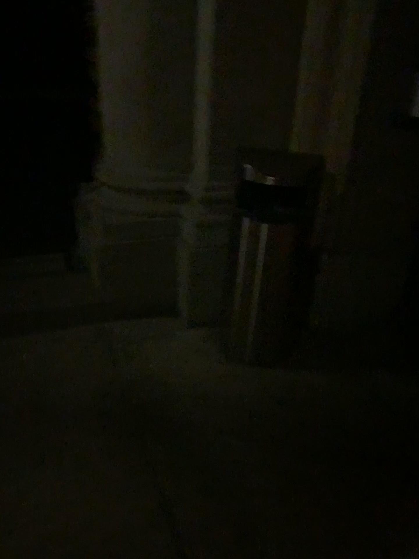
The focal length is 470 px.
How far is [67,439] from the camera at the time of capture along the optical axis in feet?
6.21

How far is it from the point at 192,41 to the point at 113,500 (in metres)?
2.05

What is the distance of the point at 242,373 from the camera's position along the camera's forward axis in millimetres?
2340

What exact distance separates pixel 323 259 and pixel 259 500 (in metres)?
1.36

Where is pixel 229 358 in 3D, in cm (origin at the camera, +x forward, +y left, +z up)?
(239, -11, -44)

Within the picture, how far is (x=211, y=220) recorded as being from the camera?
245 cm

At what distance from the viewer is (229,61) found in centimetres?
229

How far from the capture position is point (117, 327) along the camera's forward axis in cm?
262

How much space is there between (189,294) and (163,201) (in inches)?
21.6

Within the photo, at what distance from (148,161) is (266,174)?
80 cm

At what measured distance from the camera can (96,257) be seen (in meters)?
2.52

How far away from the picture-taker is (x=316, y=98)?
2.29m

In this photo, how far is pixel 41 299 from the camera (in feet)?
8.61

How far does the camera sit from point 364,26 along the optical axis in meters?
2.09

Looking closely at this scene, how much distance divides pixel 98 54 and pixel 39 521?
6.86 ft

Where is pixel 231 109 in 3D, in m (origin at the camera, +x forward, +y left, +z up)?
(2.41, -0.12, 0.85)

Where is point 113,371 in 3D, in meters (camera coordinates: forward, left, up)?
(2.29, 0.47, -0.48)

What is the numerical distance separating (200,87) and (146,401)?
59.9 inches
